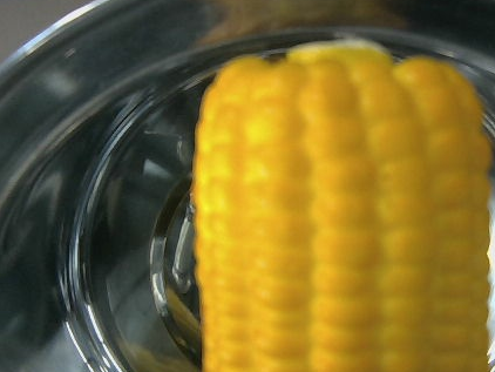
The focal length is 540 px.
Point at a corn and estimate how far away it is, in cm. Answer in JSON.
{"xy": [341, 162], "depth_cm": 8.8}
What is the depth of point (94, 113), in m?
0.15
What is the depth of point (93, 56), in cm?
13.0
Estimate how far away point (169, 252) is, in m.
0.23
